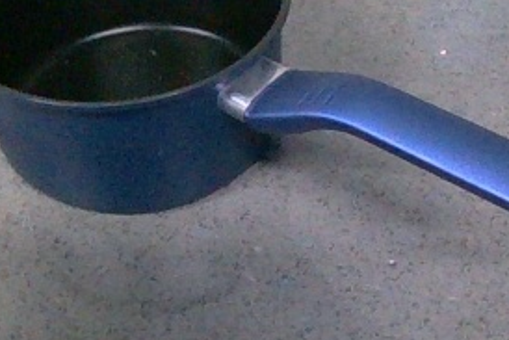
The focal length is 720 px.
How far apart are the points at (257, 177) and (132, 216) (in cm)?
7.0
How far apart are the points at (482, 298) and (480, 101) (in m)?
0.146
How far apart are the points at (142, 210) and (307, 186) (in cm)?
9.0
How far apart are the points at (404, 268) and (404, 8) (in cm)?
21.7
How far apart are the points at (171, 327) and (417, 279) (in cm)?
12.3
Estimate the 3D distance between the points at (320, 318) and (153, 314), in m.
0.080
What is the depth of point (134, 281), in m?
0.362
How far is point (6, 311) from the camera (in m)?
0.346
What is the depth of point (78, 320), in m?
0.346
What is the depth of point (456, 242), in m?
0.378
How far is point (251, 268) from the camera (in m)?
0.364
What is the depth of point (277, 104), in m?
0.330
